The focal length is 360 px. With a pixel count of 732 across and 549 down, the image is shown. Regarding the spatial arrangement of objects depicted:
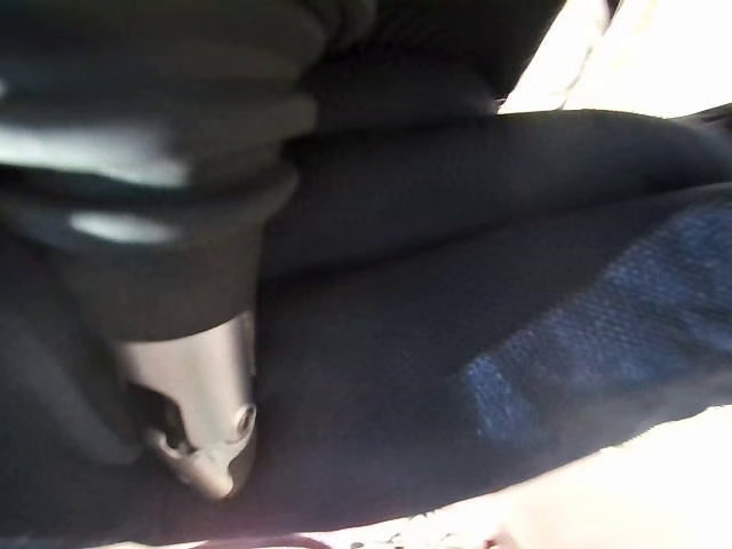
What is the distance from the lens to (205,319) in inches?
2.50

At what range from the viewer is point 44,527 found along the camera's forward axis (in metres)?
0.07

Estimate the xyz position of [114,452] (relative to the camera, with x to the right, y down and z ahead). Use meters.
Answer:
(-0.047, 0.032, 0.072)

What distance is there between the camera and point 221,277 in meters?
0.06

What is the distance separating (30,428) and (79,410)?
1.0cm

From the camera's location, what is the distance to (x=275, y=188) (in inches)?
2.37

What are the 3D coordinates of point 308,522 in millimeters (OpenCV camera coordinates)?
(-10, 57, 90)

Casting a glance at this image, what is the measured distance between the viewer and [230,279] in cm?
6.3

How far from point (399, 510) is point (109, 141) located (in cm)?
9.9

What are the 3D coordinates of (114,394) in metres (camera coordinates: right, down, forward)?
(-0.045, 0.019, 0.069)

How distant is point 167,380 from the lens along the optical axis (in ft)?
0.22

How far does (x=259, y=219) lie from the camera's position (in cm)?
6.1

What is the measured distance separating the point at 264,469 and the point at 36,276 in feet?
0.20

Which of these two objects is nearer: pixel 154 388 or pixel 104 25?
pixel 104 25

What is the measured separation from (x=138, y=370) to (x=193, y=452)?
0.073ft

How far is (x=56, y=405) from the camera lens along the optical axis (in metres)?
0.07

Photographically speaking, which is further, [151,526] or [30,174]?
[151,526]

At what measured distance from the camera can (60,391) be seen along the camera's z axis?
6.6 cm

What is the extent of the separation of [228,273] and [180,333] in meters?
0.01
